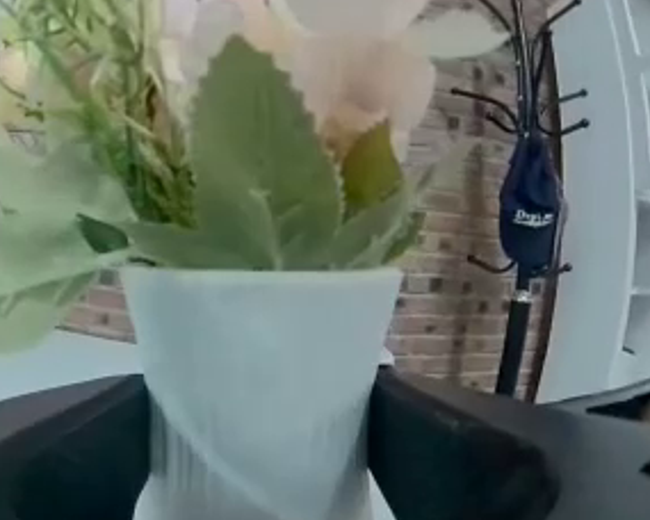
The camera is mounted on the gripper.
Question: I need the actual distance from the ribbed white vase at x=261, y=493 to pixel x=557, y=345, not the on-screen one. I need it in inches.
Answer: 47.3 inches

Question: How far is pixel x=557, y=345 from where the picture was taken in inches?
Answer: 39.5 inches

Question: How far away from the viewer does the ribbed white vase at x=261, y=493 sit in inches?
Answer: 2.8 inches

Question: Tell me whether pixel x=110, y=473 is closer to the camera than pixel x=455, y=368.
Answer: yes

Question: What is the distance between pixel x=455, y=368 and pixel x=240, y=393, measured point to point in inches?
Answer: 42.8 inches

Question: What's the depth to pixel x=195, y=320 in inches?
Answer: 2.5 inches

Question: Say the depth of pixel x=366, y=295. I need it in inches.
Answer: 2.8 inches

Question: From the camera, how far is pixel x=156, y=343 in inches?
Answer: 2.7 inches

